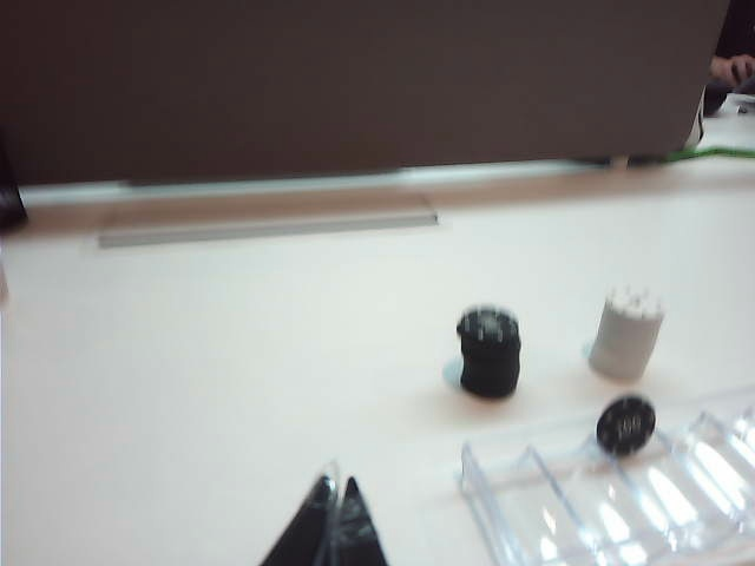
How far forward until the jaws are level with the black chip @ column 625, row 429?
Moving straight along its axis, the tool tip reaches the level of the black chip @ column 625, row 429 after 0.170 m.
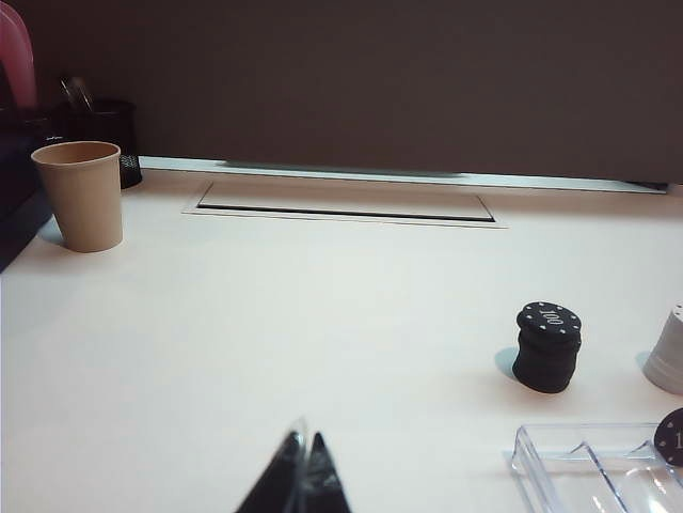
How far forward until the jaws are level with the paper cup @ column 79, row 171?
Moving straight along its axis, the tool tip reaches the level of the paper cup @ column 79, row 171 after 0.350 m.
